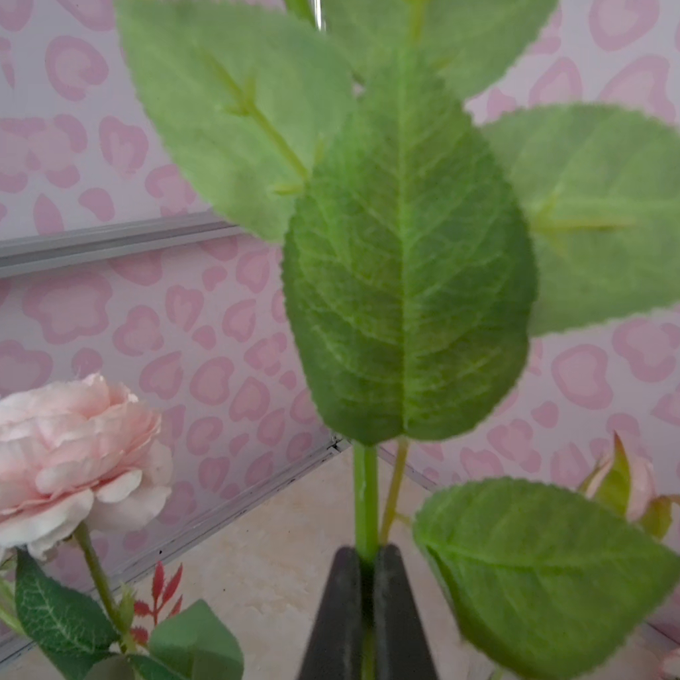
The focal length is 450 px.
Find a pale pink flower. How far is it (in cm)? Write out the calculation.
Position in the image: (55, 459)
Edges: (3, 398), (53, 546)
Apparent size = √((53 - 3)² + (546 - 398)²) = 156 px
True size ≈ 5.0 cm
Depth = focal length × true size / apparent size = 450 × 5.0 / 156 = 14.4 cm
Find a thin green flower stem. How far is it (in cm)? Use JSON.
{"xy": [112, 608], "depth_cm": 16.0}
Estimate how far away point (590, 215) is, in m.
0.065
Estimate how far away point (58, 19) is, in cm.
44.5
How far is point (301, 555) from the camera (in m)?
0.590
